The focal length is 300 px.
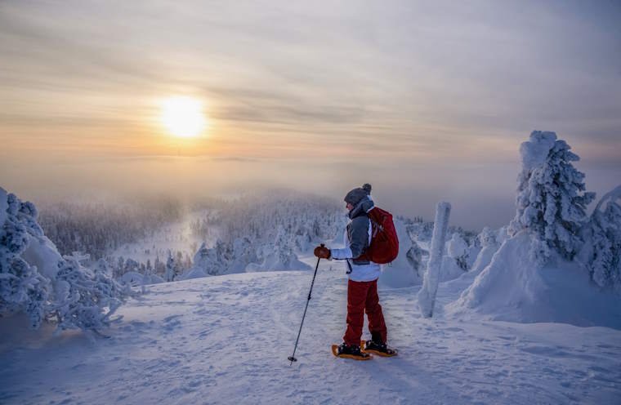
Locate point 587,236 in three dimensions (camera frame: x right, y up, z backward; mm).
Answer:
(9032, -1104, -9859)

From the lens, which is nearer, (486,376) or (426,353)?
(486,376)

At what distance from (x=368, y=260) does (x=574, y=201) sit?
9.30 meters

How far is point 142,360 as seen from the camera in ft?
17.5

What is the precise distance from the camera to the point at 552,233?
9883 millimetres

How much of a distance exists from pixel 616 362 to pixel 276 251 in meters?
40.4

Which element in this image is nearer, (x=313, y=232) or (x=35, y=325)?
(x=35, y=325)

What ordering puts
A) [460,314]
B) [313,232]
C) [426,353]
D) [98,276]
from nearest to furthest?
[426,353]
[98,276]
[460,314]
[313,232]

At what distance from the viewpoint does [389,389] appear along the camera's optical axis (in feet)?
13.8

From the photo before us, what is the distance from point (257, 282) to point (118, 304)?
6296mm

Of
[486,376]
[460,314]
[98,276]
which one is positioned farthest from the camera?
[460,314]

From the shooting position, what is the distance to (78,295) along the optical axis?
6.15 metres

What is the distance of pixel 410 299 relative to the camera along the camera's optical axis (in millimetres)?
10469

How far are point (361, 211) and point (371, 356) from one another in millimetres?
2468

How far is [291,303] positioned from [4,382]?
619 cm

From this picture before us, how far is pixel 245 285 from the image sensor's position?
38.8 ft

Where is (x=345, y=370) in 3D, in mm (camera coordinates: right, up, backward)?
(547, -2645, -4770)

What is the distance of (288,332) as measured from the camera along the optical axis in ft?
21.9

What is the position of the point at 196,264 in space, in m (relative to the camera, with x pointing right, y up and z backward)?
(-17.23, -9.45, -45.78)

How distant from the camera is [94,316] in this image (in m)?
6.13

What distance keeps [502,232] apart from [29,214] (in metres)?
21.6

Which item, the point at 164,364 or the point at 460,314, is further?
the point at 460,314

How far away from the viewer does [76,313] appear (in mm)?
6062
